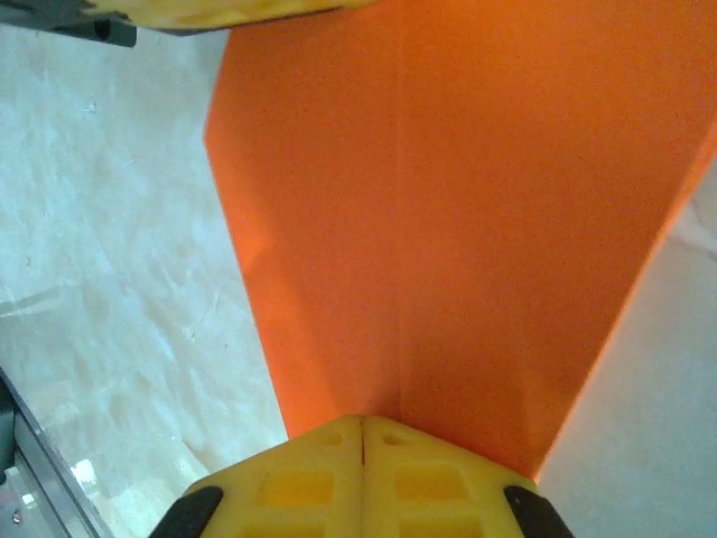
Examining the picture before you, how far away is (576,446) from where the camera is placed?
0.232ft

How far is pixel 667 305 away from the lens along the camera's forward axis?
0.061m

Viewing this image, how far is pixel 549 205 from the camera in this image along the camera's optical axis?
67 mm

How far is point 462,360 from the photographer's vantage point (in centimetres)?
7.9

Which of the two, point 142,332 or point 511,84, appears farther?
point 142,332

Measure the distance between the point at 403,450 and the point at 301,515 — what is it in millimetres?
23

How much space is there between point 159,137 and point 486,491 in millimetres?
129

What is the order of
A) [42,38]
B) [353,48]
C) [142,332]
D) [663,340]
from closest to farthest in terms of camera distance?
1. [663,340]
2. [353,48]
3. [142,332]
4. [42,38]

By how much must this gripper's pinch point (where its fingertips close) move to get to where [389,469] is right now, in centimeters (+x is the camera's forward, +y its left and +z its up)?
(-2.4, -0.4, 0.5)

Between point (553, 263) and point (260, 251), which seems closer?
point (553, 263)

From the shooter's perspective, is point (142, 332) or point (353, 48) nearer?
point (353, 48)

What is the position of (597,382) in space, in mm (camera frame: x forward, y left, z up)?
(68, -37, -17)

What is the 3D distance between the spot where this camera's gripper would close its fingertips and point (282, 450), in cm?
2.3

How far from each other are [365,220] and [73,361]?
0.178 metres

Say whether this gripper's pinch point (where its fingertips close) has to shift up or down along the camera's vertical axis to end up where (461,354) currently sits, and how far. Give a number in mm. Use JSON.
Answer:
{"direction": "up", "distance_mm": 21}

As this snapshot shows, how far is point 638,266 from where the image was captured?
0.062 m

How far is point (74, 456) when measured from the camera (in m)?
0.213

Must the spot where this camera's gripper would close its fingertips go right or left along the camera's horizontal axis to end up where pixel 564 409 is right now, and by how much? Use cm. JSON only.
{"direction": "right", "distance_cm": 3.3}

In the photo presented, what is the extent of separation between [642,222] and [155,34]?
137mm

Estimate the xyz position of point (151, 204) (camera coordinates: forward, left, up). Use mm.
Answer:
(141, 66, 22)

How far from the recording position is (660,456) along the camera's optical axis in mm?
64

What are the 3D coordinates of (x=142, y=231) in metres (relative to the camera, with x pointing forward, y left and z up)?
(0.146, 0.072, 0.014)

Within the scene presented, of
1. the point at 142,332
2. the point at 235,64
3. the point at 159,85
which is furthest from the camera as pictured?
the point at 142,332

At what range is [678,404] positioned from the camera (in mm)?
62

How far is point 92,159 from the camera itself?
0.534 ft

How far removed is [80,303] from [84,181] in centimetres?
5.3

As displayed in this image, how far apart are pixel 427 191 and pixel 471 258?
14 millimetres
